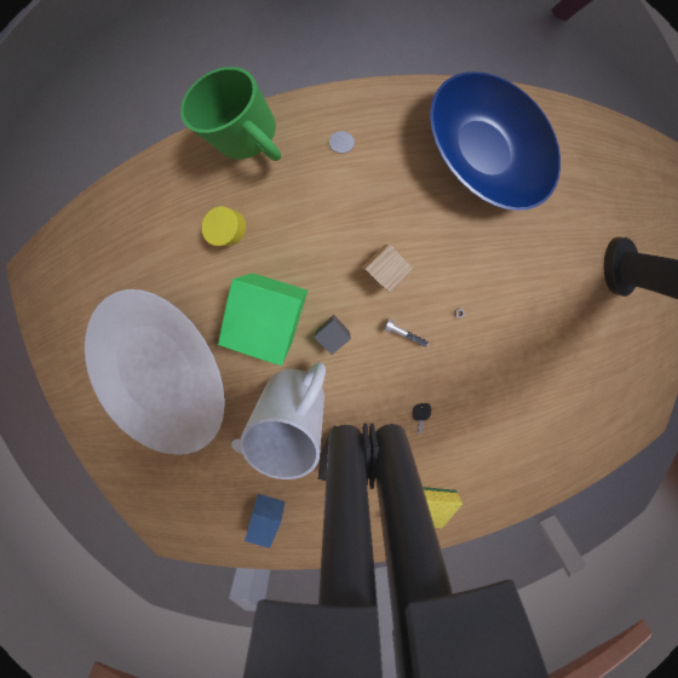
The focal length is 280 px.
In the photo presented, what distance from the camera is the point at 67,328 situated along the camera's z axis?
0.299 m

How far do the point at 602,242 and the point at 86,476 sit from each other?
3125mm

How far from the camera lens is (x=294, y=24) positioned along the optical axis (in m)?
0.713

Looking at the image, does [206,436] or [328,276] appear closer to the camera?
[328,276]

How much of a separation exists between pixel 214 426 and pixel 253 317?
170 millimetres

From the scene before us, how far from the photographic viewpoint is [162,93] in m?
0.800

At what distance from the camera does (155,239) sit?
268 mm

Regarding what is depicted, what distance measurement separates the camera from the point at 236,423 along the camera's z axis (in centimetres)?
34.0

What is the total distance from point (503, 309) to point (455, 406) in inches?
5.27

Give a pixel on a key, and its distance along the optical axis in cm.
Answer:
(421,414), 33.2 cm

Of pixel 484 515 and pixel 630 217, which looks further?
pixel 484 515

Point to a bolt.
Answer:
(402,332)

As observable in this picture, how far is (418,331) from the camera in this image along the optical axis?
30.4 cm

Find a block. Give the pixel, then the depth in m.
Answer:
(332, 334), 0.277 m

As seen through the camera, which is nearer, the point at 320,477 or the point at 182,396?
the point at 320,477

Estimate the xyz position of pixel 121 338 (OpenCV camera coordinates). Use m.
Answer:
(-0.288, -0.001, 0.300)

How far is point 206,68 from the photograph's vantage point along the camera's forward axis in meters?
0.776

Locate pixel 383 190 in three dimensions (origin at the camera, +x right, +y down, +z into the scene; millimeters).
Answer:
(45, -150, 258)

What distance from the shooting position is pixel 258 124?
0.193m

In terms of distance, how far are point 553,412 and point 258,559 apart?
62.1 cm

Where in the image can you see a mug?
(282, 440)

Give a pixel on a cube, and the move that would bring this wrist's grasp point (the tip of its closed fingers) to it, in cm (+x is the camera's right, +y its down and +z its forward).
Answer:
[388,268], offset (3.4, -10.5, 14.6)

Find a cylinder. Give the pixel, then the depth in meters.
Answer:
[223, 227], 0.242 meters
